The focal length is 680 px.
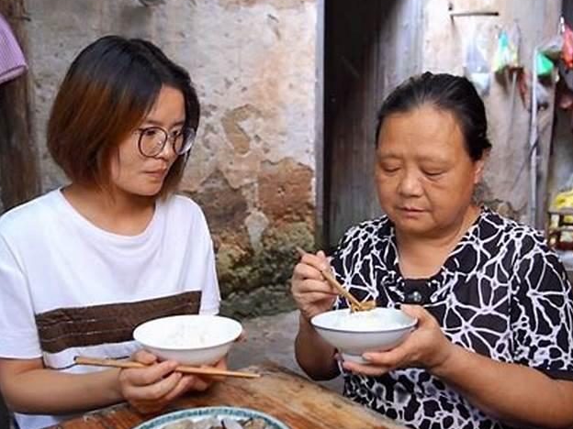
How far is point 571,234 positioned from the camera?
7.57 meters

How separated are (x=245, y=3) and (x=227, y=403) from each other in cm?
348

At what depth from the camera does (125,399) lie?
1.44m

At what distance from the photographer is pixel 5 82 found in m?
3.60

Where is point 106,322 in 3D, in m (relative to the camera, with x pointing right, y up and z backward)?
(-0.44, -0.26, -1.68)

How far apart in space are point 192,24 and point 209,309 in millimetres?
2804

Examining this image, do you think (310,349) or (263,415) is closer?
(263,415)

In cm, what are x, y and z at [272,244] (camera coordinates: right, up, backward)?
(-10, -21, -487)

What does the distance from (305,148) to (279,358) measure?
157 centimetres

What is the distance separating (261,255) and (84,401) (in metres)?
3.32

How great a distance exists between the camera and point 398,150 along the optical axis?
1.61 meters

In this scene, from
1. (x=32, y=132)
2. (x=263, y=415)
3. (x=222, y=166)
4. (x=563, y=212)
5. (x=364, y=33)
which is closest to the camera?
(x=263, y=415)

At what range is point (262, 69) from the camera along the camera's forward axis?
4.63 m

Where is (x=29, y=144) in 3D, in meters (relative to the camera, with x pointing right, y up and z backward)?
(-1.35, 0.37, -3.62)

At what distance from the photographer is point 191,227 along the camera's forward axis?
1.89 meters

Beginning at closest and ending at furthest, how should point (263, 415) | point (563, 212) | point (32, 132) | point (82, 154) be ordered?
1. point (263, 415)
2. point (82, 154)
3. point (32, 132)
4. point (563, 212)

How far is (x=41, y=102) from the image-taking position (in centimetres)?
372

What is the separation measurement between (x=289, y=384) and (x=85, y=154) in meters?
0.72

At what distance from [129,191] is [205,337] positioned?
449mm

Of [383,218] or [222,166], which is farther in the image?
[222,166]

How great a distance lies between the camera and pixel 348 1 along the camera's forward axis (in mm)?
6216

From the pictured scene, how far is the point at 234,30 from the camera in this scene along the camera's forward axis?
4.46m

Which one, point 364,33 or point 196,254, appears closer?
point 196,254
